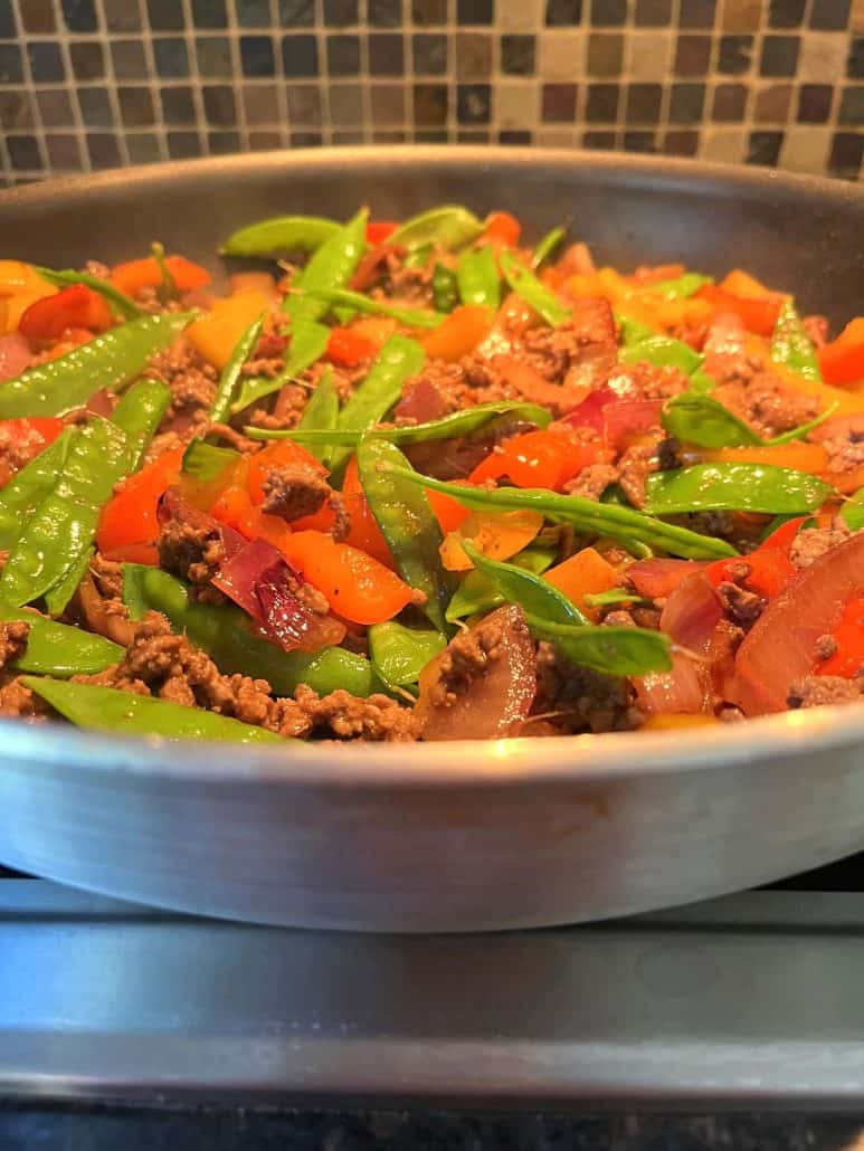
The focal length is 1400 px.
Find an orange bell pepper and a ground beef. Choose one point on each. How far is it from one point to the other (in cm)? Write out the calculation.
Orange bell pepper: at (347, 578), depth ≈ 31.2 cm
Ground beef: at (295, 492), depth ≈ 31.0 cm
Gap across the image ≈ 2.2 cm
Depth gap = 31.2 − 31.0 = 0.2 cm
Total distance = √(gap across the image² + depth gap²) = √(2.2² + 0.2²) = 2.2 cm
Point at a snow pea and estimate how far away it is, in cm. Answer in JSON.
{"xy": [580, 516], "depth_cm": 31.5}
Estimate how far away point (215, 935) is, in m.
0.272
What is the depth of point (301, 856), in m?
0.236
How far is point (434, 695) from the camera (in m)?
0.288
